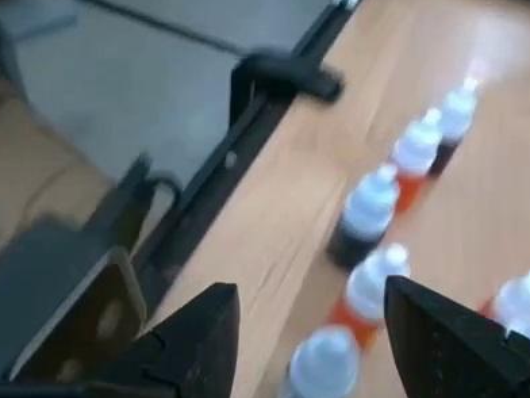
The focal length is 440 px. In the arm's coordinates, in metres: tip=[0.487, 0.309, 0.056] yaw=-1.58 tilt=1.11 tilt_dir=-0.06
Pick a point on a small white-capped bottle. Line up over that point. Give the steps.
Small white-capped bottle: pixel (369, 202)
Spot straight below the gripper: (299, 338)
Error right in the image ≈ 0.025 m
Error up in the image ≈ 0.046 m
Image right, in the arm's axes = (cos(yaw), sin(yaw)) = (cos(-1.58), sin(-1.58)) = (-0.009, -1.000)
Image up, in the arm's axes = (-sin(yaw), cos(yaw)) = (1.000, -0.009)
Move = error right × image right + error up × image up = 0.025 × (-0.009, -1.000) + 0.046 × (1.000, -0.009) = (0.046, -0.025) m
Target = tip + move = (0.487, 0.309) + (0.046, -0.025) = (0.533, 0.284) m
Distance to move = √(0.046² + (-0.025)²) = 0.052 m
Already lined up (within 0.02 m)? 0.052 ≥ 0.02, so no
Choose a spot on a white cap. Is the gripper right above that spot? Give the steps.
White cap: pixel (325, 363)
Spot straight below the gripper: (299, 338)
Error right in the image ≈ 0.005 m
Error up in the image ≈ -0.011 m
Image right, in the arm's axes = (cos(yaw), sin(yaw)) = (cos(-1.58), sin(-1.58)) = (-0.009, -1.000)
Image up, in the arm's axes = (-sin(yaw), cos(yaw)) = (1.000, -0.009)
Move = error right × image right + error up × image up = 0.005 × (-0.009, -1.000) + (-0.011) × (1.000, -0.009) = (-0.011, -0.005) m
Target = tip + move = (0.487, 0.309) + (-0.011, -0.005) = (0.476, 0.304) m
Distance to move = √((-0.011)² + (-0.005)²) = 0.012 m
Lined up (within 0.02 m)? 0.012 < 0.02, so yes
